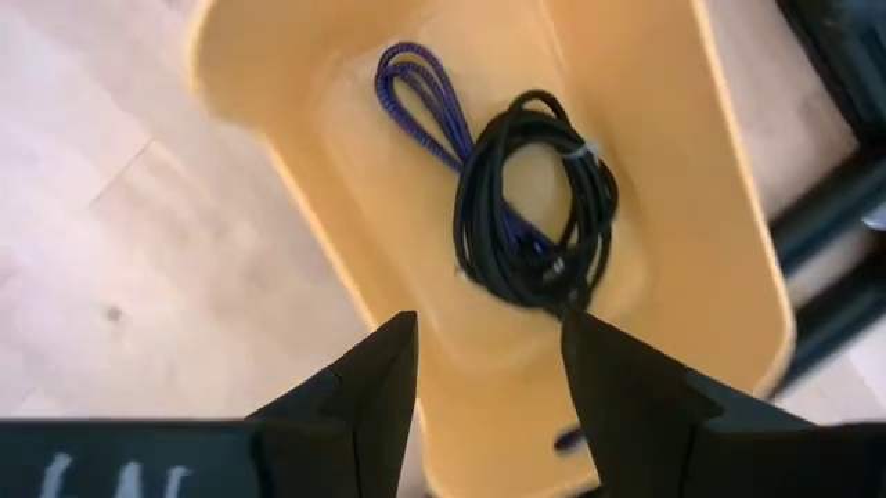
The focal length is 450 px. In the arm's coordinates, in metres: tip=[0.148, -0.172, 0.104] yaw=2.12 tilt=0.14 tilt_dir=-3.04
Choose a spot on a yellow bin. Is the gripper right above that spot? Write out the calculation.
Yellow bin: at (694, 180)
Spot straight below the gripper: (454, 243)
Error right in the image ≈ 0.087 m
Error up in the image ≈ 0.030 m
Image right, in the arm's axes = (cos(yaw), sin(yaw)) = (cos(2.12), sin(2.12)) = (-0.522, 0.853)
Image up, in the arm's axes = (-sin(yaw), cos(yaw)) = (-0.853, -0.522)
Move = error right × image right + error up × image up = 0.087 × (-0.522, 0.853) + 0.030 × (-0.853, -0.522) = (-0.071, 0.059) m
Goal = tip + move = (0.148, -0.172) + (-0.071, 0.059) = (0.077, -0.113) m
Distance to move = √((-0.071)² + 0.059²) = 0.092 m
Lined up (within 0.02 m)? 0.092 ≥ 0.02, so no
